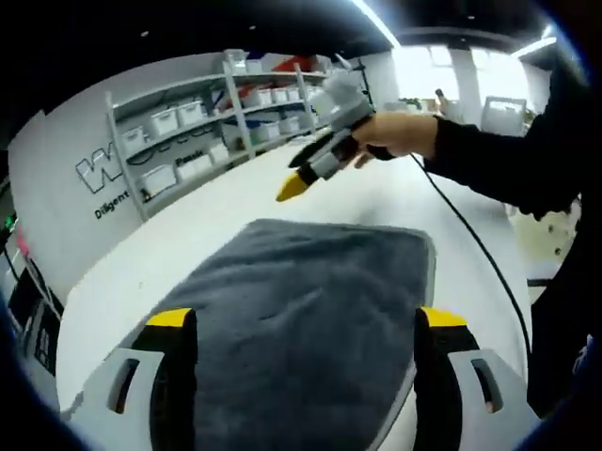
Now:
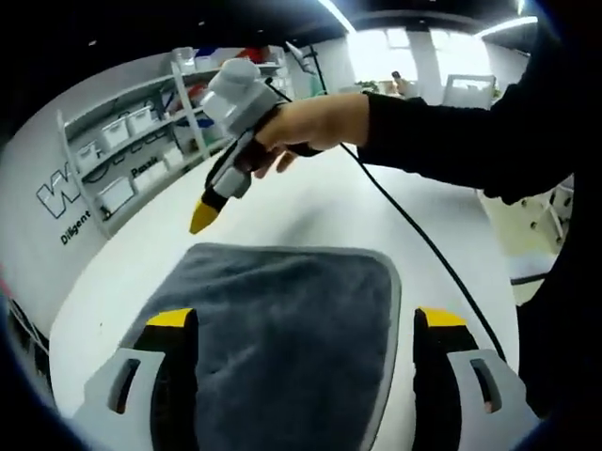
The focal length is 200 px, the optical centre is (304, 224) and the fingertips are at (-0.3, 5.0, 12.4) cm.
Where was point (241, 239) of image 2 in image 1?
[304, 216]
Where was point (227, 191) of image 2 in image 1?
[320, 171]
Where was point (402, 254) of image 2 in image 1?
[442, 236]
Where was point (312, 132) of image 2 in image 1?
[393, 139]
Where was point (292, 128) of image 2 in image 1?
[379, 133]
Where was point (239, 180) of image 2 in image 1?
[333, 164]
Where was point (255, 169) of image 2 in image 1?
[344, 159]
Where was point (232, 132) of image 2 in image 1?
[331, 127]
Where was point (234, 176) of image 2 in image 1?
[330, 160]
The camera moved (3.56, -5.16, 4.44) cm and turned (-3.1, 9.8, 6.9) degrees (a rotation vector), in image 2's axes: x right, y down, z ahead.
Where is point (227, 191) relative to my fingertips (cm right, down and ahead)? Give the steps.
In image 1: (320, 171)
Lens distortion: too large to triangulate
Depth by eye ~ 20.1 cm
Right of the camera ~ -8.3 cm
Down from the camera ~ -3.6 cm
From the fingertips = (right, down, depth) - fingertips = (-8.3, -3.6, 20.1) - (-0.3, 5.0, 12.4) = (-8.0, -8.6, 7.7) cm
If I closed now, would that point be between the fingertips? no
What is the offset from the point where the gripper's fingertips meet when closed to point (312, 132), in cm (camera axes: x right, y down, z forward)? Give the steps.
In image 1: (393, 139)
Lens distortion: too large to triangulate
Depth by eye ~ 19.1 cm
Right of the camera ~ 0.8 cm
Down from the camera ~ -9.6 cm
From the fingertips = (right, down, depth) - fingertips = (0.8, -9.6, 19.1) - (-0.3, 5.0, 12.4) = (1.1, -14.6, 6.7) cm
If I closed now, would that point be between the fingertips? no
